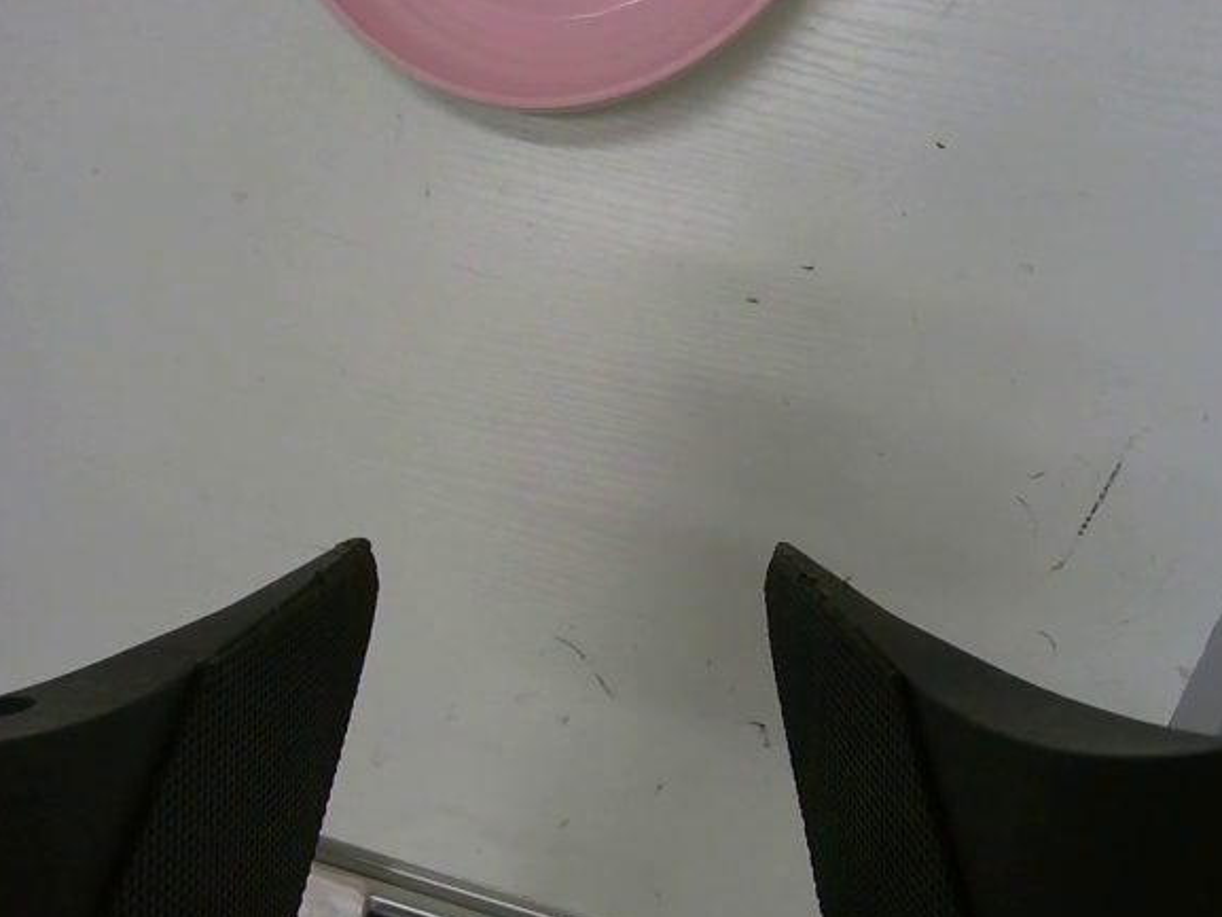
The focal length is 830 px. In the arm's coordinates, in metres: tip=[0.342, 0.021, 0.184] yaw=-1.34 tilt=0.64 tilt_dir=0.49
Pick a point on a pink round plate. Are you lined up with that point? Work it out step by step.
Pink round plate: pixel (545, 28)
Where the gripper would land if lowered vertically: (676, 390)
Offset right in the image ≈ -0.047 m
Offset up in the image ≈ 0.124 m
Image right, in the arm's axes = (cos(yaw), sin(yaw)) = (cos(-1.34), sin(-1.34)) = (0.229, -0.973)
Image up, in the arm's axes = (-sin(yaw), cos(yaw)) = (0.973, 0.229)
Move = offset right × image right + offset up × image up = -0.047 × (0.229, -0.973) + 0.124 × (0.973, 0.229) = (0.110, 0.074) m
New position = tip + move = (0.342, 0.021) + (0.110, 0.074) = (0.452, 0.095) m
Distance to move = √(0.110² + 0.074²) = 0.133 m
Lined up (within 0.02 m)? 0.133 ≥ 0.02, so no
